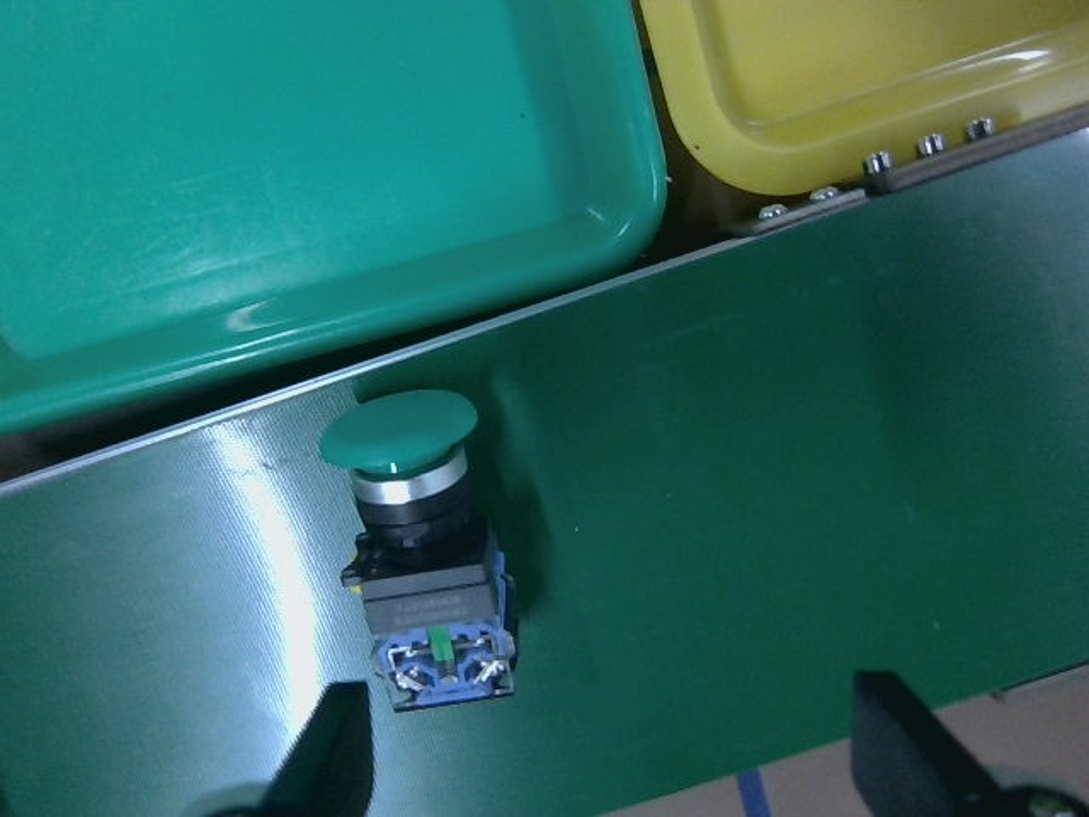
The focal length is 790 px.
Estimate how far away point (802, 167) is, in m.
0.241
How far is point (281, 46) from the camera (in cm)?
25.6
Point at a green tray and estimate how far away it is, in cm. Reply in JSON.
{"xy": [247, 186], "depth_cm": 26.4}
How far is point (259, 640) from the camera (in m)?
0.225
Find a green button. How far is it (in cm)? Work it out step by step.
Pixel: (399, 433)
Edge pixels: (321, 453), (475, 415)
Size in the image = √((475 - 321)² + (453 - 415)²) = 159 px
True size ≈ 3.8 cm
Distance = focal length × true size / size in the image = 790 × 3.8 / 159 = 18.9 cm
